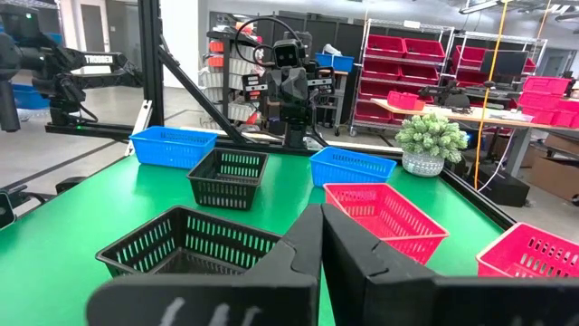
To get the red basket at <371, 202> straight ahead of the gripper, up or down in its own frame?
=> down
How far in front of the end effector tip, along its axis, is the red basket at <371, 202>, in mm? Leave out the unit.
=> 321
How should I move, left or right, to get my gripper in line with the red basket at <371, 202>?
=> right
